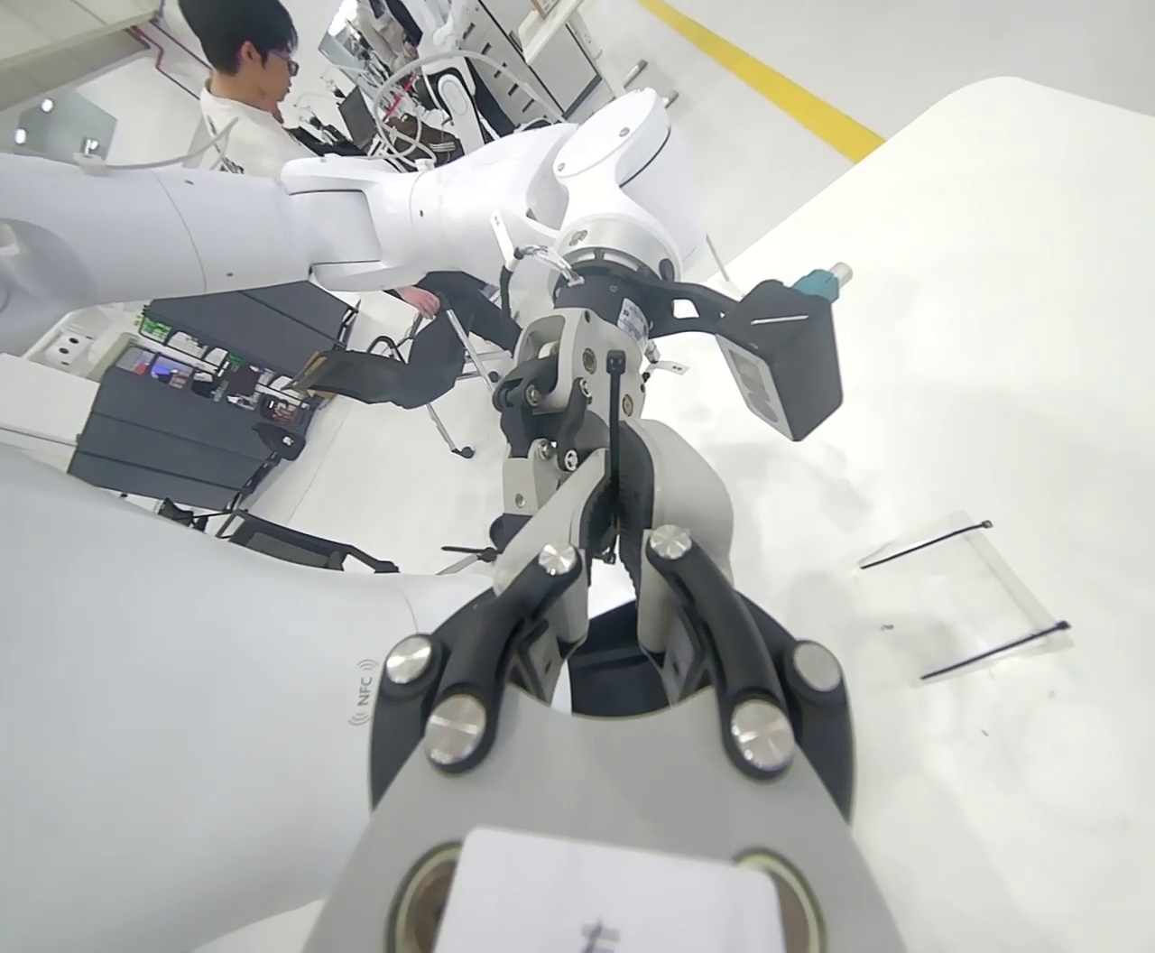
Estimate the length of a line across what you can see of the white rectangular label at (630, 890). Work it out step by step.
True size ≈ 3.6 cm
Endpoints: (451, 890), (774, 890)
Size in pixels = 774 − 451 = 323 px
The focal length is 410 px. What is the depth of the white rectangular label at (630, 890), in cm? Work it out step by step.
Distance from the camera = focal length × true size ÷ size in pixels = 410 × 3.6 ÷ 323 = 4.6 cm
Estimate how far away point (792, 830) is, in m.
0.05
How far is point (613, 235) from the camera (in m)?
0.22
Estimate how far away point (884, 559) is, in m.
0.34
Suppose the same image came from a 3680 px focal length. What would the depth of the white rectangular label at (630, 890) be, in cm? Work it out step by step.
Distance from the camera = focal length × true size ÷ size in pixels = 3680 × 3.6 ÷ 323 = 41.0 cm
